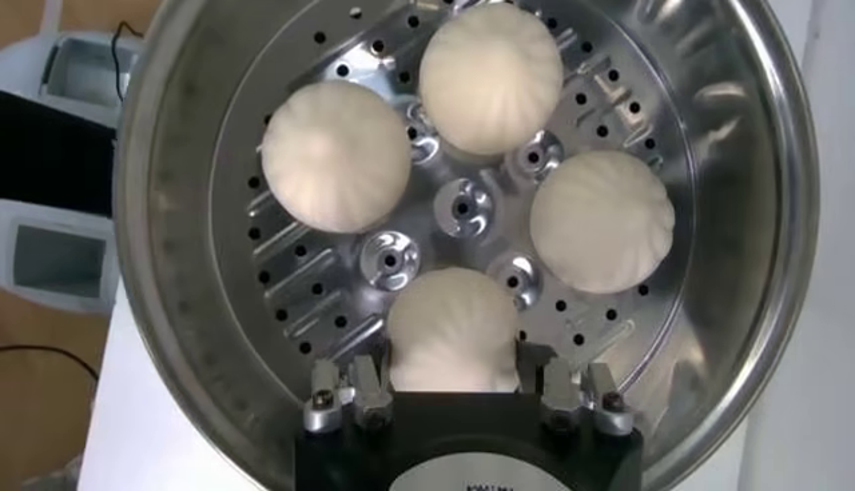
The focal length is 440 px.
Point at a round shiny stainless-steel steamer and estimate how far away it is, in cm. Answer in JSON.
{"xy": [262, 294], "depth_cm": 24.3}
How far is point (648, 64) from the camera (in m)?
0.251
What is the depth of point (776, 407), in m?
0.419
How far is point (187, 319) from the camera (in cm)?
19.4
